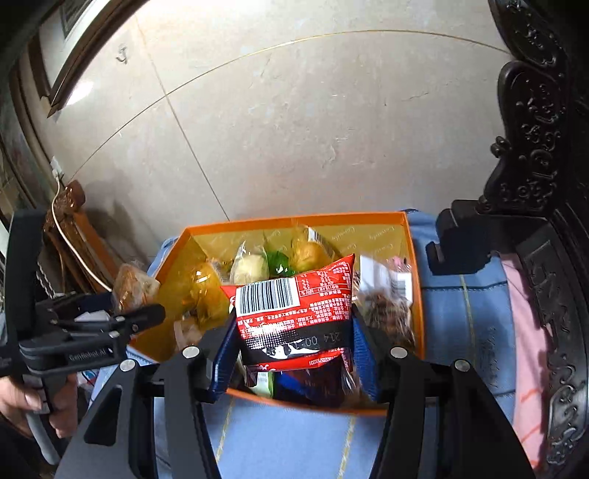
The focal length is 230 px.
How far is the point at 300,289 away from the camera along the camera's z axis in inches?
4.33

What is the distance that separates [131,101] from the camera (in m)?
0.268

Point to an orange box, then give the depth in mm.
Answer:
(415, 265), 192 mm

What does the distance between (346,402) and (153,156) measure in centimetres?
49.0

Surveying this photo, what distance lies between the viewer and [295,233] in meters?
0.309

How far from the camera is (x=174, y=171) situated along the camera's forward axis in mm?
383

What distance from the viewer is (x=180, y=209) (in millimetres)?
459

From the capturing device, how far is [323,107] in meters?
0.255

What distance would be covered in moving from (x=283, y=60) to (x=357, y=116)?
123mm

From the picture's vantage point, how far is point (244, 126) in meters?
0.296

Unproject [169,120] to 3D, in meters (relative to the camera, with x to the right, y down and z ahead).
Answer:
(-0.213, -0.221, 0.298)

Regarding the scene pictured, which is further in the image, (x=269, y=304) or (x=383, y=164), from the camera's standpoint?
(x=383, y=164)

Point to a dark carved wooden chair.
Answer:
(534, 147)

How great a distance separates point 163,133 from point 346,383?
0.447 meters

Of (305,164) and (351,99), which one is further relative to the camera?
(305,164)

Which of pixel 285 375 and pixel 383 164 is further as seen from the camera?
pixel 383 164

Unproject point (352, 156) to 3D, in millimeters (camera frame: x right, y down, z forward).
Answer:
(84, -135, 302)

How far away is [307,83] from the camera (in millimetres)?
235

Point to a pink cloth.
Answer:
[530,332]

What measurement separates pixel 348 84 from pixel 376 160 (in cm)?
11.6
